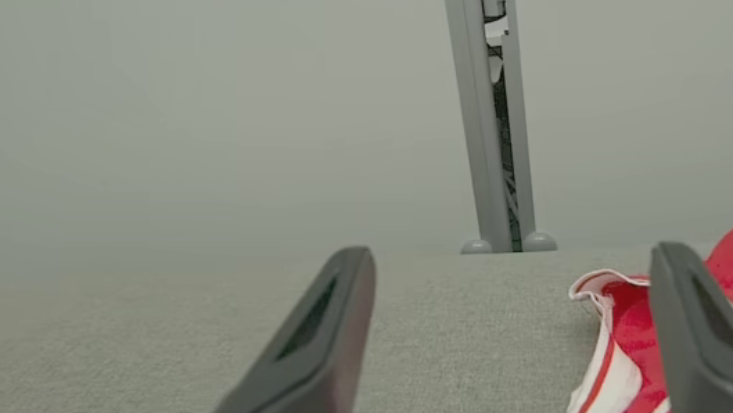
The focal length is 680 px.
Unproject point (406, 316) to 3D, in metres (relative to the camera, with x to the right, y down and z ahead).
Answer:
(0.023, 0.063, 0.394)

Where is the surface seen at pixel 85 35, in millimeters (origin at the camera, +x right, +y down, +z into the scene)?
(-291, -181, 791)

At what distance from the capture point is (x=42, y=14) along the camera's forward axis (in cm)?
79.3

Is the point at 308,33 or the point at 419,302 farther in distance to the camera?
the point at 308,33

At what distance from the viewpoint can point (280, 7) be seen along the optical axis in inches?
28.50

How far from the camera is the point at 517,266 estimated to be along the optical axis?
0.431m

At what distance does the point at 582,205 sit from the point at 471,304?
0.386 m

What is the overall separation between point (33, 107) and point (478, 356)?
68.0 cm

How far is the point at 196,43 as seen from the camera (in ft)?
2.501

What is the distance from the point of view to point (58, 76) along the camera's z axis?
2.684 ft

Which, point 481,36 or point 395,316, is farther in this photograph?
point 481,36

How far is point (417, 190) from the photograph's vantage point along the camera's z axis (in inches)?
30.14

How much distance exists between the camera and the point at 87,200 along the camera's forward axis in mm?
874

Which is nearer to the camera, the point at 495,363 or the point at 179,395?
the point at 495,363

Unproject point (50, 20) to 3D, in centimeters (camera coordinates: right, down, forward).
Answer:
(-32.6, -19.6, 79.3)

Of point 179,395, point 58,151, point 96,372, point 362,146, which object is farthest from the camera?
point 58,151

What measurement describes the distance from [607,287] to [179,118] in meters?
0.593

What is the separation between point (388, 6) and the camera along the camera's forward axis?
0.694 meters

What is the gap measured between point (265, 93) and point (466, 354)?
0.488 meters

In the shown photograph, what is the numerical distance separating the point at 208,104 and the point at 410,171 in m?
0.229

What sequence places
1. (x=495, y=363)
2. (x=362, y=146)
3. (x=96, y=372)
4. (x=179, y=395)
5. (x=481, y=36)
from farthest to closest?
(x=362, y=146)
(x=481, y=36)
(x=96, y=372)
(x=179, y=395)
(x=495, y=363)

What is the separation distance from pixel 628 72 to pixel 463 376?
0.453 m

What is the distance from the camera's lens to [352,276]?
0.102 meters
